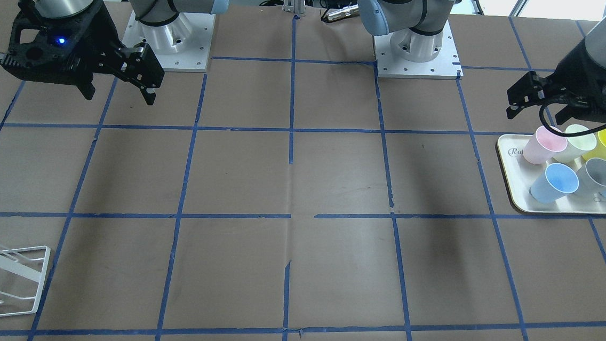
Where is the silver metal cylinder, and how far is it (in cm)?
(348, 11), 117.5 cm
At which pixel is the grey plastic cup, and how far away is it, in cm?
(595, 176), 88.4 cm
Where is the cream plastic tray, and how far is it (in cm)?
(517, 174), 93.6 cm
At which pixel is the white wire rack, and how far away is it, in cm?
(10, 281), 74.3 cm
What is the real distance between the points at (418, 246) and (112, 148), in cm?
77.2
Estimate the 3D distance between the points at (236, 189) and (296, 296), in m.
0.284
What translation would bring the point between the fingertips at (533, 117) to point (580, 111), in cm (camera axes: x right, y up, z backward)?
-3.4, -1.1, 16.9
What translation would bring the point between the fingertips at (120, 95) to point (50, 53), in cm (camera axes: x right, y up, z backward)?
2.3, 1.3, 17.7
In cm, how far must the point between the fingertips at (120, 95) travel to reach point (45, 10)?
18.3
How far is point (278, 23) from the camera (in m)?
1.160
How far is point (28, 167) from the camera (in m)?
0.878
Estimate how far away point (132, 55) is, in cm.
47.1
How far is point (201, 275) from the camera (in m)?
0.777
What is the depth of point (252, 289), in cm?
77.0
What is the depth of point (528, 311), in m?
0.771
